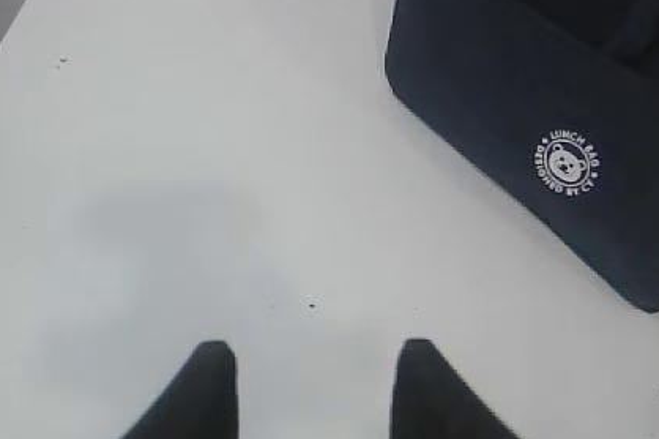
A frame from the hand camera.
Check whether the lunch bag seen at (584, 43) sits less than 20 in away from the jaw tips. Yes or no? yes
